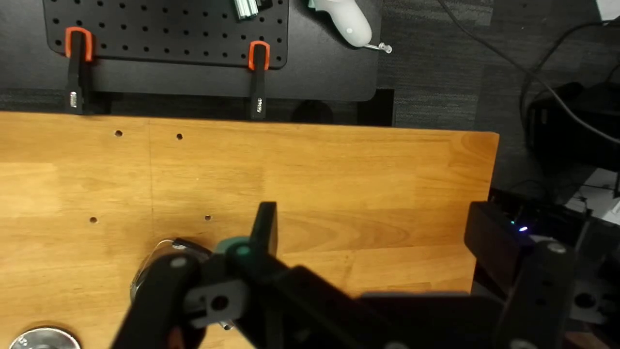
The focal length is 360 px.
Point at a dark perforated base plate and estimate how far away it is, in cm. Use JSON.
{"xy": [190, 32], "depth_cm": 47.6}
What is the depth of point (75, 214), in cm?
50.5
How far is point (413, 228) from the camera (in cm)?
64.0
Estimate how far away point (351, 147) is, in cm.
57.7
